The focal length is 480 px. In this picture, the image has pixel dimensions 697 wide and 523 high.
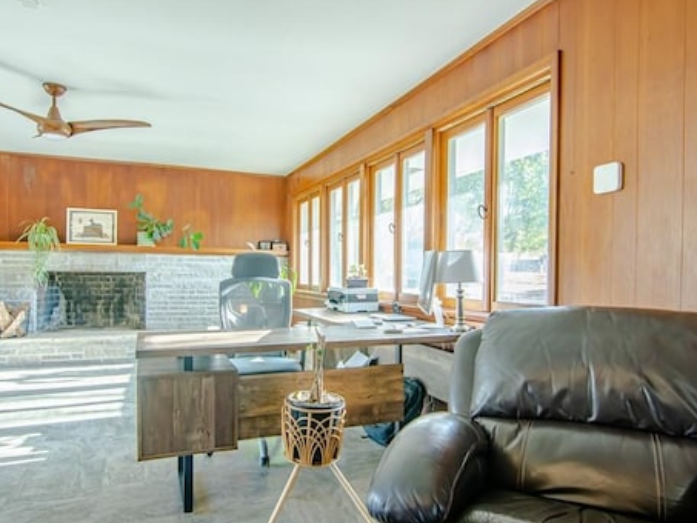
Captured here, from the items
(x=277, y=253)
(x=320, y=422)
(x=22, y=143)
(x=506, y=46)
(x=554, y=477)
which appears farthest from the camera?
(x=277, y=253)

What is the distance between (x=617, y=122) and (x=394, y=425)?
6.45ft

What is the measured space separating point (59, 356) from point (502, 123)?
521 cm

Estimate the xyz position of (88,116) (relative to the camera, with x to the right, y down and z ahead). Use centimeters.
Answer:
(-235, -131, 428)

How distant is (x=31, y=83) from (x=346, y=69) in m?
2.32

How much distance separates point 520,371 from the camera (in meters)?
1.63

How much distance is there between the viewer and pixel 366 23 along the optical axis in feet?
8.75

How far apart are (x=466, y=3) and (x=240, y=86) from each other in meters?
1.80

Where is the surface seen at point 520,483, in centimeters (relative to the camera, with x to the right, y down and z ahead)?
(54, 70, 149)

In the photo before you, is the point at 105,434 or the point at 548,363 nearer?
the point at 548,363

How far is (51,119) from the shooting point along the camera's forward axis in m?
3.54

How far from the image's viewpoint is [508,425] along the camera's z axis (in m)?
1.59

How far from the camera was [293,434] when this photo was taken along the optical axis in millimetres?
1812

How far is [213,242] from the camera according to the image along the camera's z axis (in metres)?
6.77

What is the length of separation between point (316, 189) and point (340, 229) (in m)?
0.93

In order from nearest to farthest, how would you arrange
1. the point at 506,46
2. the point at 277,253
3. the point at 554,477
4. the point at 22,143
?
1. the point at 554,477
2. the point at 506,46
3. the point at 22,143
4. the point at 277,253

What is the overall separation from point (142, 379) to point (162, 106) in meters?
2.87

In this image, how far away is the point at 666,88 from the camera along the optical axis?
1909 millimetres

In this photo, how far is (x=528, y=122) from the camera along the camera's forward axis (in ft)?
8.95

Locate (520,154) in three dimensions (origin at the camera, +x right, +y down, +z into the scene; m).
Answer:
(0.96, -0.60, 2.76)

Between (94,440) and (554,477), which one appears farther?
(94,440)

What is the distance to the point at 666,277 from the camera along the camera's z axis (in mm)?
1882

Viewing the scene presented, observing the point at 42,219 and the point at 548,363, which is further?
the point at 42,219
